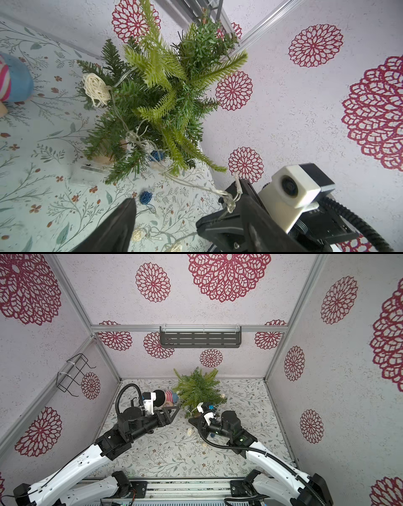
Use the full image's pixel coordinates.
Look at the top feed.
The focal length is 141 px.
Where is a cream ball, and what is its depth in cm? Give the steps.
Pixel: (95, 89)
Endpoints: (87, 94), (105, 83)
Size in the image = √((105 − 87)² + (94 − 83)²) = 21 px
Actual size ≈ 2.6 cm
Depth = focal length × actual size ÷ size in the image = 141 × 2.6 ÷ 21 = 17.5 cm
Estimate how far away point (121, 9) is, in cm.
45.5
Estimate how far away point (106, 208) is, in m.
0.327
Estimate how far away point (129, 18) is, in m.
0.488
